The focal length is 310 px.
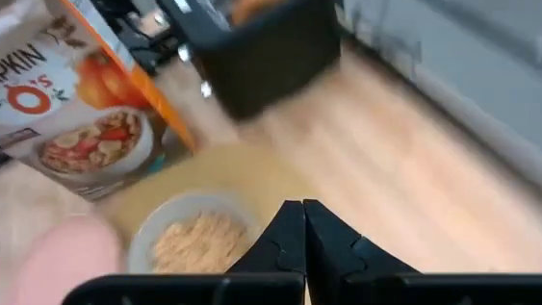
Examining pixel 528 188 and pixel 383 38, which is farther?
pixel 383 38

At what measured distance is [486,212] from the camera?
38.3cm

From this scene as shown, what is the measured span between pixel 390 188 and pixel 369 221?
5.7 cm

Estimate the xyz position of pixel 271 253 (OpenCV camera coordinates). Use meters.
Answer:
(0.000, 0.022, 0.067)

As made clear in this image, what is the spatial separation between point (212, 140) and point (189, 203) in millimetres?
139

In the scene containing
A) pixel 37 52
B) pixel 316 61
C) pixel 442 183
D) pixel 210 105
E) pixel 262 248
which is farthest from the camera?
pixel 210 105

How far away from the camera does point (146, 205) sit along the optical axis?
1.624ft

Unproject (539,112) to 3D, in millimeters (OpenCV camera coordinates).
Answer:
(373, -56, 425)

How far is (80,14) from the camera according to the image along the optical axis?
30.3 centimetres

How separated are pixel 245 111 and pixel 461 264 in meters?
0.361

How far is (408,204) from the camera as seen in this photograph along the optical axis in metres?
0.408

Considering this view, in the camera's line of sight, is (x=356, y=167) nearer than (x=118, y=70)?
No

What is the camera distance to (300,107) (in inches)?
20.53

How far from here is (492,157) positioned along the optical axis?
0.414 meters

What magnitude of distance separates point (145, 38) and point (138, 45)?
0.098 feet

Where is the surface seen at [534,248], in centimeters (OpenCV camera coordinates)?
(30.6, 11.2, 35.4)

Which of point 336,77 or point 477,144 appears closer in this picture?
point 477,144

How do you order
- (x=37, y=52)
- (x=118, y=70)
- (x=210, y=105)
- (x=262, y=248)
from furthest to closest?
(x=210, y=105) > (x=118, y=70) > (x=37, y=52) > (x=262, y=248)

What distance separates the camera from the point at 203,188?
0.487m

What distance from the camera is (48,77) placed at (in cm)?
33.0

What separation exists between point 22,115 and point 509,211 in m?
0.588

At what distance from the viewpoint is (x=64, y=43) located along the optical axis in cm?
31.3

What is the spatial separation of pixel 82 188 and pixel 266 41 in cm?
34.7
